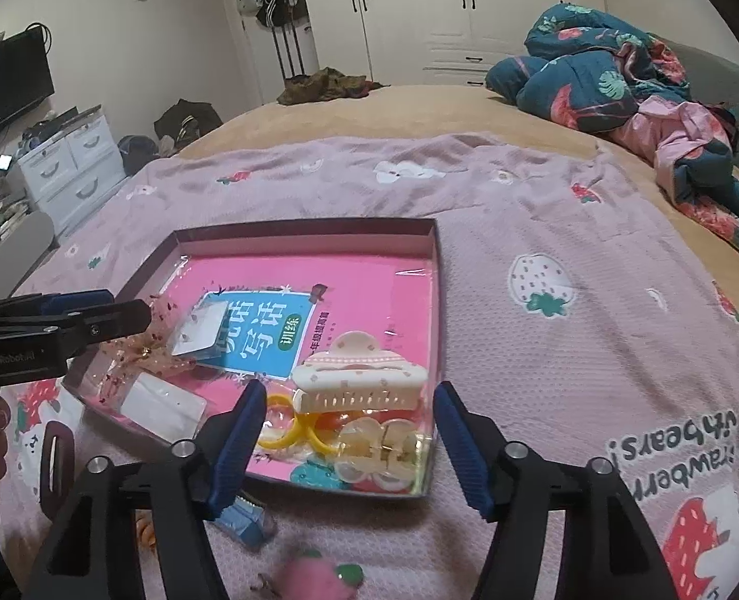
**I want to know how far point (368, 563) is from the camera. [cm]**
12.1

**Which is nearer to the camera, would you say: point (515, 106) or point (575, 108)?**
point (575, 108)

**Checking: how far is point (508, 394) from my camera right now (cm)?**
17.9

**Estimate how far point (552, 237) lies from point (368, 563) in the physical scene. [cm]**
30.9

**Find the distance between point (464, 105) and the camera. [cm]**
85.4

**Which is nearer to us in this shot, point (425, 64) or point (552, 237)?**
point (552, 237)

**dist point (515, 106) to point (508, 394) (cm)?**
114.3

